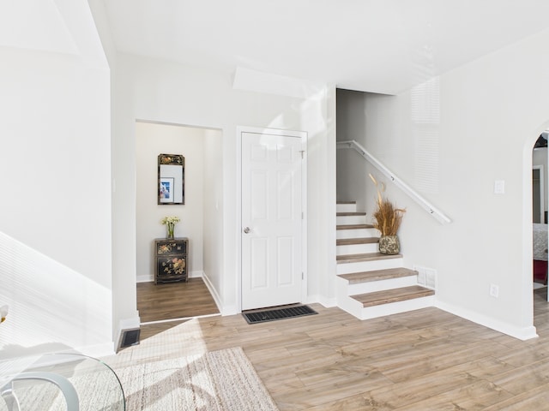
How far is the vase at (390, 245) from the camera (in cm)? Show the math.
Edges: (378, 245), (400, 245)
True size ≈ 27.8 cm
Size in pixels = 400 - 378 = 22 px
Focal length ≈ 320 px
Distance from the camera = focal length * true size / size in pixels = 320 * 27.8 / 22 = 404.4 cm
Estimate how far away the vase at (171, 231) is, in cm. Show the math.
Edges: (170, 222), (170, 239)
True size ≈ 26.8 cm
Size in pixels = 239 - 222 = 17 px
Distance from the camera = focal length * true size / size in pixels = 320 * 26.8 / 17 = 504.5 cm
